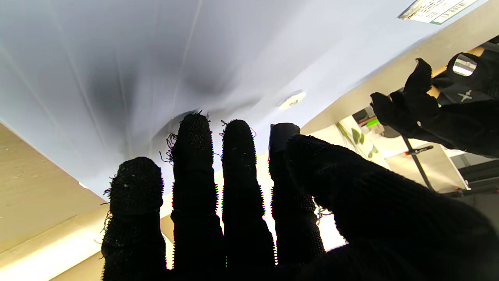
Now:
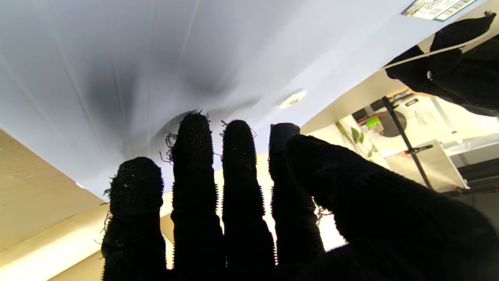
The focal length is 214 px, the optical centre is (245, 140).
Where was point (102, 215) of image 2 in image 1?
[102, 215]
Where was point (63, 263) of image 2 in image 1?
[64, 263]
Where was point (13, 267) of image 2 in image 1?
[15, 267]
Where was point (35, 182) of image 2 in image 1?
[38, 182]
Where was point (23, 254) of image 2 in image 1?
[25, 254]
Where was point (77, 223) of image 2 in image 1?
[79, 224]
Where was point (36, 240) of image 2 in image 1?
[38, 240]
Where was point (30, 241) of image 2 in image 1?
[31, 241]
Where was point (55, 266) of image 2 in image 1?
[56, 266]
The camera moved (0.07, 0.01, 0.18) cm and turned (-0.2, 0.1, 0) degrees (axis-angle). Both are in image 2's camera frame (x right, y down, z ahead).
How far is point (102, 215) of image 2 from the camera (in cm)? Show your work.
Same point in image 1: (102, 215)
Lens distortion: small
With the camera's turn undone = (102, 215) rotated by (0.2, -0.1, 0) degrees = (102, 214)
Parallax in y = 214 - 215 = -1 px, too small to triangulate
Depth: about 40.6 cm
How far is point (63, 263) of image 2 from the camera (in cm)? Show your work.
Same point in image 1: (64, 263)
Lens distortion: small
With the camera's turn undone = (64, 263) rotated by (0.2, -0.1, 0) degrees = (64, 262)
Parallax in x = 64 - 63 = 1 px, too small to triangulate
Depth: about 36.9 cm
